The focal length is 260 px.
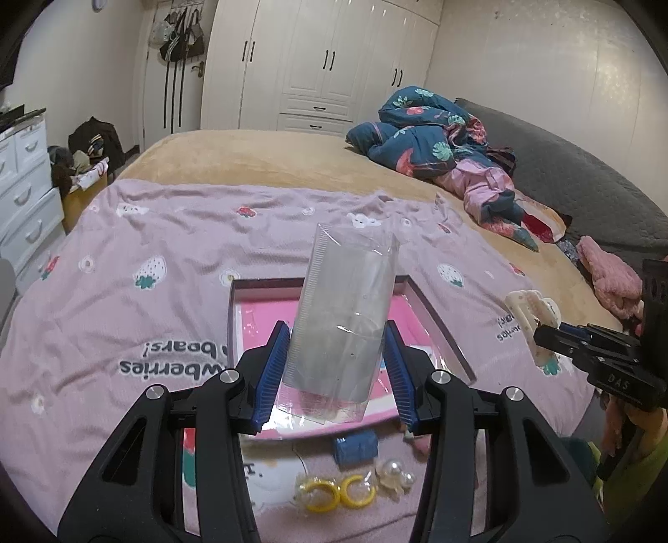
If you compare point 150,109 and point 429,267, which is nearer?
point 429,267

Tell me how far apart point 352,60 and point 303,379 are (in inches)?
113.18

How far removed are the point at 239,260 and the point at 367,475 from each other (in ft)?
1.228

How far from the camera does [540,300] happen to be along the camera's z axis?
173 mm

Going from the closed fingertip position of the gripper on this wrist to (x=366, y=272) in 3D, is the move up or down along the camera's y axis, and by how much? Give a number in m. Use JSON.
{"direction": "up", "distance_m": 0.032}

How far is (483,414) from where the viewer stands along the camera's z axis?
6.0cm

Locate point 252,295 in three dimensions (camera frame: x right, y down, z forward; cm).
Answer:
(-12.1, 4.4, 36.9)

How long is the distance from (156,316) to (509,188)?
1.147 m

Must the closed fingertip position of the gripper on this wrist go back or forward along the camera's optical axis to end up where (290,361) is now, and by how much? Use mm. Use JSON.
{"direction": "back", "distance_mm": 24}

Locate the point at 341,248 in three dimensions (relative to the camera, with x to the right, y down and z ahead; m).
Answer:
(0.004, -0.008, 0.115)

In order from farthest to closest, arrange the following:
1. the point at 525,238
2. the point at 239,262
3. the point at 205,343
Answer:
the point at 525,238
the point at 239,262
the point at 205,343

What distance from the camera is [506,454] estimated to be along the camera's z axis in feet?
0.142

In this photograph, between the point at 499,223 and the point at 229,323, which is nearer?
the point at 229,323

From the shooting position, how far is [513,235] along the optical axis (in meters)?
0.845

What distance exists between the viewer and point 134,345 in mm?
250

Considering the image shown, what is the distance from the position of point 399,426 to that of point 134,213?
0.654m

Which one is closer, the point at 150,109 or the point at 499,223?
the point at 499,223

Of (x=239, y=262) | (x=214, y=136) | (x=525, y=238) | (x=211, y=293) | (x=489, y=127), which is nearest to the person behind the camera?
(x=211, y=293)

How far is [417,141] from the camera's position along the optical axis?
1121 mm

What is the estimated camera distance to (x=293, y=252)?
0.467 m

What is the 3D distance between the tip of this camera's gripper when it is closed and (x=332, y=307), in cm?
2.7

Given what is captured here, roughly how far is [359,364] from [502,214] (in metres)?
1.077

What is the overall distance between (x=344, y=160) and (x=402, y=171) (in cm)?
29.1

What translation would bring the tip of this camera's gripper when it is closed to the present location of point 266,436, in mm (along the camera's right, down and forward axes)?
(-70, 144, 91)

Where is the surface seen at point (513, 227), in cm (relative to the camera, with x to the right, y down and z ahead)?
(72.9, -15.6, 84.6)

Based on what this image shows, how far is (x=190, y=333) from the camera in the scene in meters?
0.290

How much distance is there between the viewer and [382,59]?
2.052 meters
